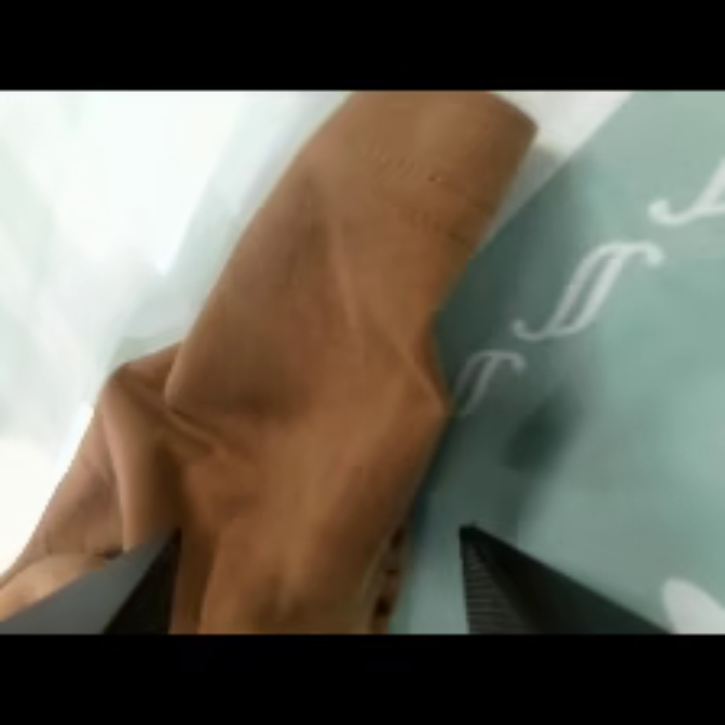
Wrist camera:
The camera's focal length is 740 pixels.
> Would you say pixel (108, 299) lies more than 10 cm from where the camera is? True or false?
True
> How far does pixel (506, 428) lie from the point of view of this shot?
17 cm
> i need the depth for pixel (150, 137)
22 cm
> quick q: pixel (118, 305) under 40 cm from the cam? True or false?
True
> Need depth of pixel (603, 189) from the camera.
13 cm
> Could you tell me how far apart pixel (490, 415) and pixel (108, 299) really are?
16 cm
